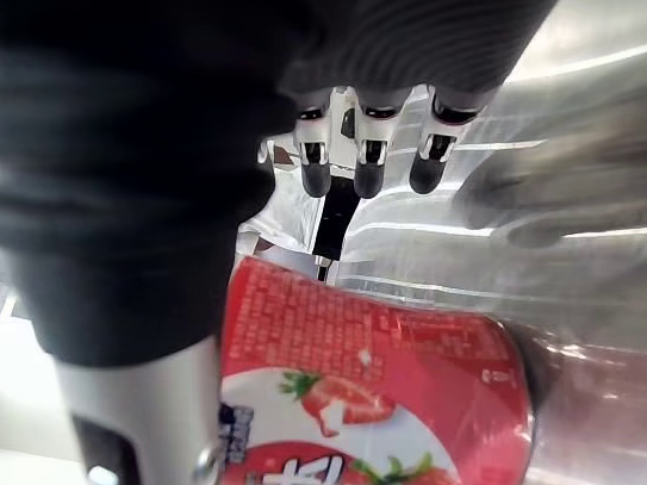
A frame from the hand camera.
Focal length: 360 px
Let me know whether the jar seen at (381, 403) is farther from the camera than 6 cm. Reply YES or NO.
YES
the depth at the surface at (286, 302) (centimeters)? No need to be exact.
about 11 cm
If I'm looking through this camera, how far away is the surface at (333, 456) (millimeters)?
about 94 mm
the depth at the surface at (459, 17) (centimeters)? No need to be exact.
about 7 cm
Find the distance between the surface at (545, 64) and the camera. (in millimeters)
about 154 mm
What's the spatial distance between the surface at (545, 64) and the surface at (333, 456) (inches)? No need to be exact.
about 7 in
